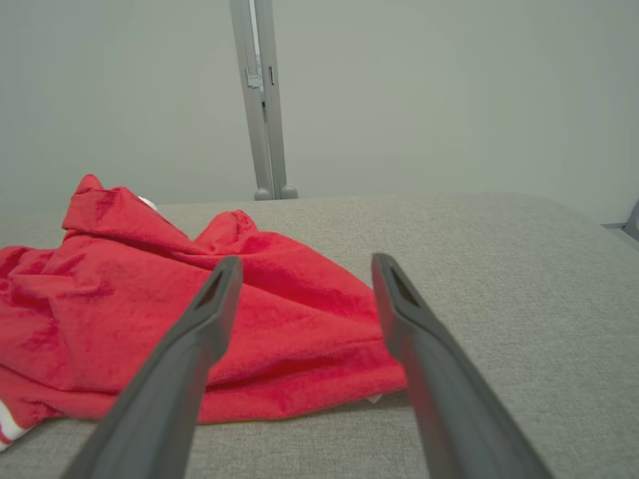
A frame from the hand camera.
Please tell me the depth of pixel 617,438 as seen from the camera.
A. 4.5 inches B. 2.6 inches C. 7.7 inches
C. 7.7 inches
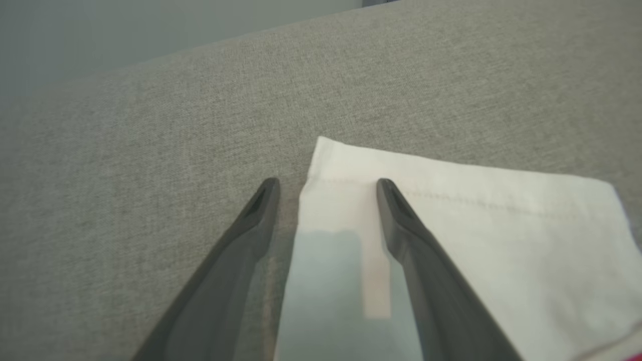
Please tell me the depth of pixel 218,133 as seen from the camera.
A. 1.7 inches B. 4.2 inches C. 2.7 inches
B. 4.2 inches
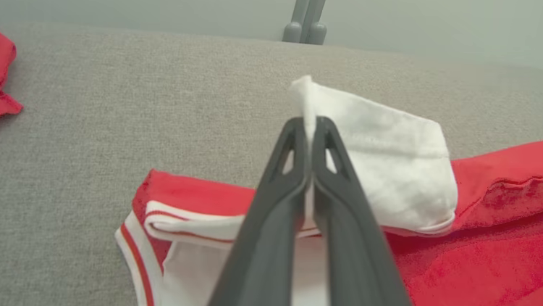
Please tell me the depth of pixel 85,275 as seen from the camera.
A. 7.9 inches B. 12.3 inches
A. 7.9 inches
